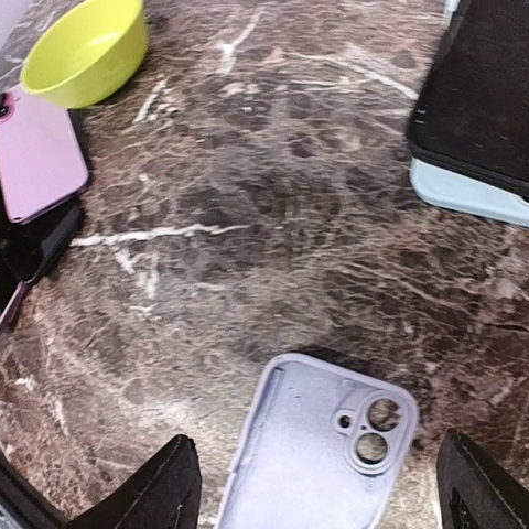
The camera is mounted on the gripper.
<question>In this wrist-cam shot, is the black phone @ (490, 116) on the left or the right side of the fingers?</question>
<answer>Right</answer>
<question>How far is the black phone @ (490, 116) from the tool's pointing line, up or down, in the wrist camera image? [centimeters] Roughly is fine.</question>
<answer>Up 8 cm</answer>
<question>Depth to the pink phone @ (43, 170), please. [centimeters] Roughly is fine.</question>
<answer>23 cm</answer>
<question>Quick check: fingertips to the black phone @ (490, 116), along the approach axis, how far? [centimeters] Roughly is fine.</question>
<answer>11 cm</answer>
<question>Is the pink phone @ (43, 170) rightward of where the gripper currently is? Answer yes or no.</question>
<answer>No</answer>
